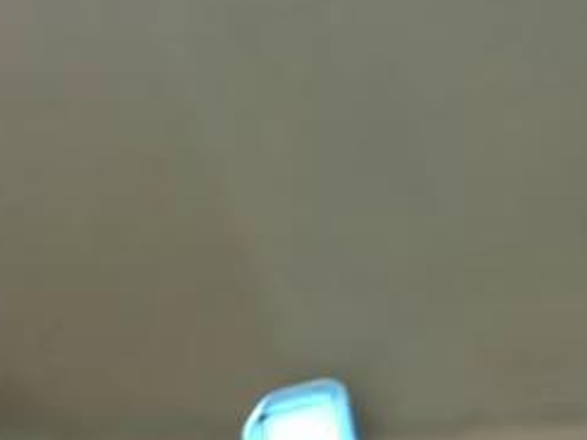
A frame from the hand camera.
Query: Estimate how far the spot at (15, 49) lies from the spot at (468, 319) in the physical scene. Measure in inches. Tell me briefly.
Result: It comes to 16.0 inches.
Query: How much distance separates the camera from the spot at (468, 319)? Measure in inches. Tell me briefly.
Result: I'd estimate 25.0 inches.
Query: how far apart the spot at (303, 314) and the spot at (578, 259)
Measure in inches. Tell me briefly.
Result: The distance is about 9.2 inches.
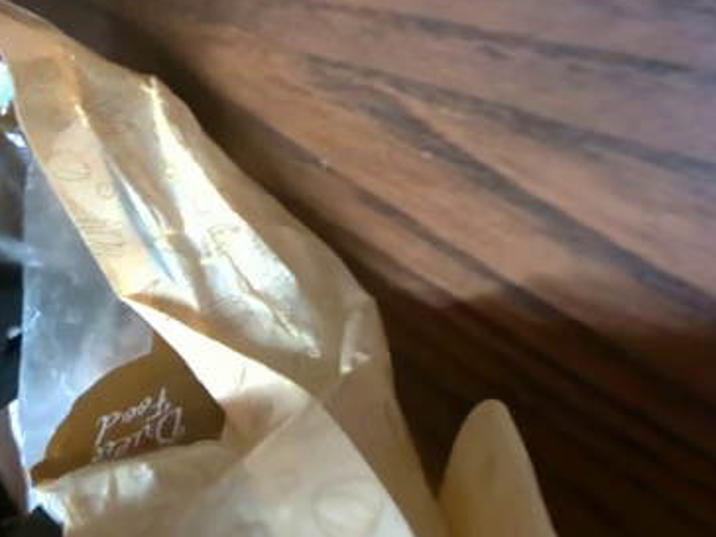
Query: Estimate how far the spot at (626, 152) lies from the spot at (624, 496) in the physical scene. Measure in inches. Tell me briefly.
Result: It comes to 1.6 inches.
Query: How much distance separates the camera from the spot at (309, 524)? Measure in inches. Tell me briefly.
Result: I'd estimate 2.6 inches.
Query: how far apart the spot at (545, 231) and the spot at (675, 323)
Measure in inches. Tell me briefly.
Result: The distance is about 0.6 inches.
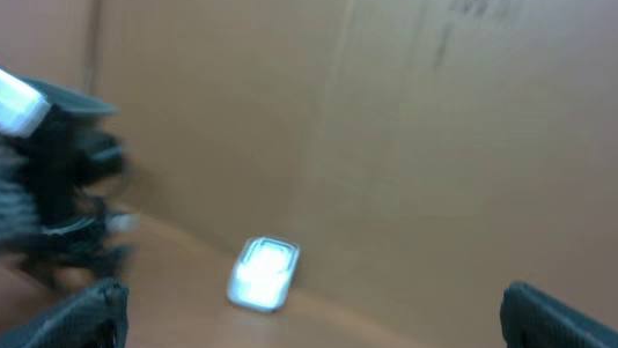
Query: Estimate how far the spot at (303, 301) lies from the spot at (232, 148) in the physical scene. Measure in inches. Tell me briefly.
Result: It comes to 14.4 inches.
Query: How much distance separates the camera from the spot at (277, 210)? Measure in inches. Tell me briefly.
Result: I'd estimate 32.4 inches.
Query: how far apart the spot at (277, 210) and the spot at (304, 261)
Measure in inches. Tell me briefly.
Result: The distance is about 4.9 inches.
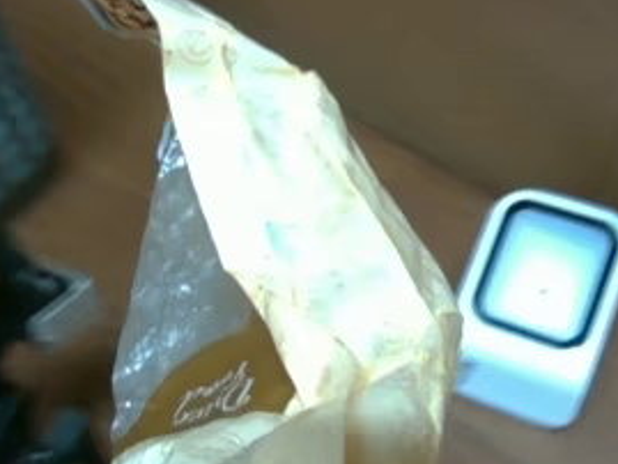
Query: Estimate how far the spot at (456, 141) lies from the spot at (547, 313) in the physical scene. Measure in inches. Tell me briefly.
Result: It comes to 7.1 inches.
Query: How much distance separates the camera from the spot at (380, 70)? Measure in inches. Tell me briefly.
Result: I'd estimate 23.1 inches.
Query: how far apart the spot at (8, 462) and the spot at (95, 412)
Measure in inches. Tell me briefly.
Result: The distance is about 6.8 inches.
